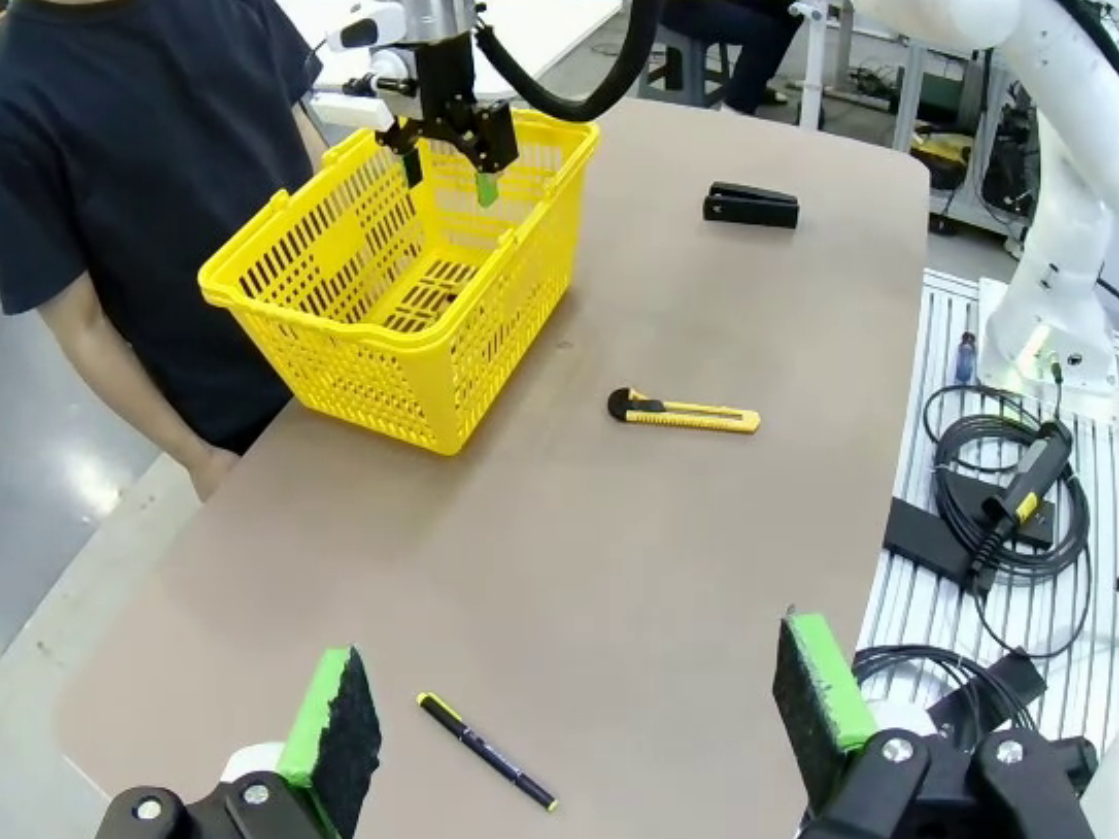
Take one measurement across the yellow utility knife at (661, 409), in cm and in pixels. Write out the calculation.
Physical size ≈ 14.5 cm
Endpoints: (608, 402), (759, 424)
Size in pixels = √((759 − 608)² + (424 − 402)²) = 153 px
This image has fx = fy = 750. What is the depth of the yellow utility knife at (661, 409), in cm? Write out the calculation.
Distance from the camera = focal length × physical size ÷ size in pixels = 750 × 14.5 ÷ 153 = 71.1 cm
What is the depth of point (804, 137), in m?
1.028
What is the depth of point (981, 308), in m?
0.941
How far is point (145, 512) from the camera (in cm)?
178.0
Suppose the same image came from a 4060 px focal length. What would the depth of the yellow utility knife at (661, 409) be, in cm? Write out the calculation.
Distance from the camera = focal length × physical size ÷ size in pixels = 4060 × 14.5 ÷ 153 = 384.8 cm
